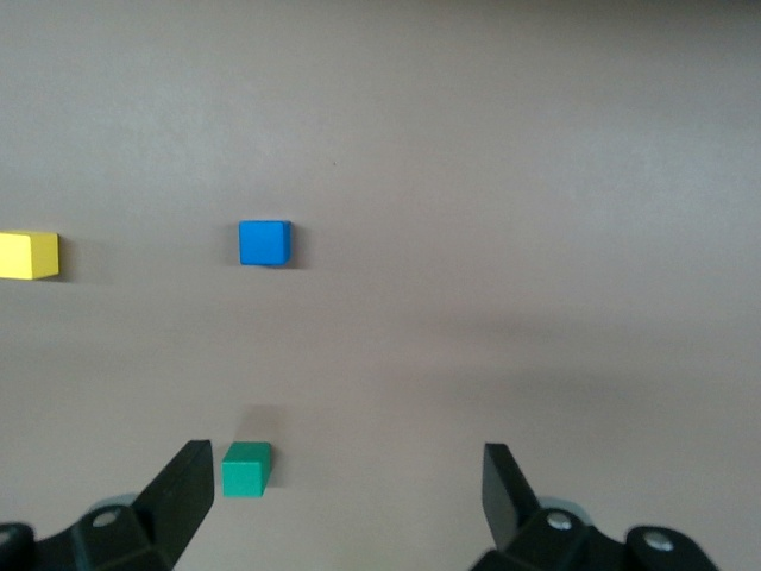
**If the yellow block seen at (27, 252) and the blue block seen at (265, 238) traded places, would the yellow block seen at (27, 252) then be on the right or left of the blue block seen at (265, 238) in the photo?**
right

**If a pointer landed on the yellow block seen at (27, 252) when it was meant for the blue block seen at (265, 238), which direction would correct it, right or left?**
right

